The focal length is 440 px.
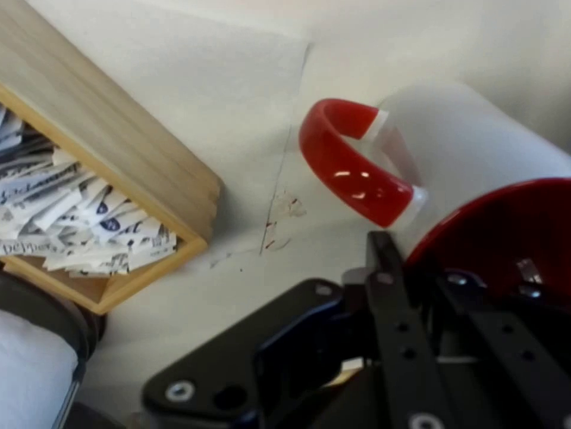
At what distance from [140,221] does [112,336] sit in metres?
0.197

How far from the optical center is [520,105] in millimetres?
245

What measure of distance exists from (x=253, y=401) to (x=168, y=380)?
0.017 meters

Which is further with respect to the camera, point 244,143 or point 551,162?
point 244,143

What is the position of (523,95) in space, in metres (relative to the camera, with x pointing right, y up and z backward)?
(0.136, 0.068, -0.241)

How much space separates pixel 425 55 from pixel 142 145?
15.5 cm

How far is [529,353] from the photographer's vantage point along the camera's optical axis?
8.6 cm

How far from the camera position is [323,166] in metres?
0.156

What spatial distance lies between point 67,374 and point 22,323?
0.047 m

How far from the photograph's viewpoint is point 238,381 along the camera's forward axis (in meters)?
0.089

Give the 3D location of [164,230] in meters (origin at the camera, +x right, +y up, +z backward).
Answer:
(-0.062, -0.008, -0.229)

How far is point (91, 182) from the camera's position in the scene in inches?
8.53

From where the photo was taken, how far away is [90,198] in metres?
0.214

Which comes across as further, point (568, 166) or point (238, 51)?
point (238, 51)

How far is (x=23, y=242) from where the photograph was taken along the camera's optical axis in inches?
8.69

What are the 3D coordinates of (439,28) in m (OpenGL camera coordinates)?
(0.079, 0.095, -0.219)

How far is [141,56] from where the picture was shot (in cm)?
23.0

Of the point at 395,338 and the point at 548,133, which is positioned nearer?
the point at 395,338

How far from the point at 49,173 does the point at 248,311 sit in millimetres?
197

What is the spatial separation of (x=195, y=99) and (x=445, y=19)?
13.7 cm

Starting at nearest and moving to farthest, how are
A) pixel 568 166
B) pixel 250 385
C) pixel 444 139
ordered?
pixel 250 385, pixel 568 166, pixel 444 139

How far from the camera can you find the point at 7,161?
20.6 cm

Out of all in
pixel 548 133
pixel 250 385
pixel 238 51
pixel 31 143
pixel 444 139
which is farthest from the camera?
pixel 548 133
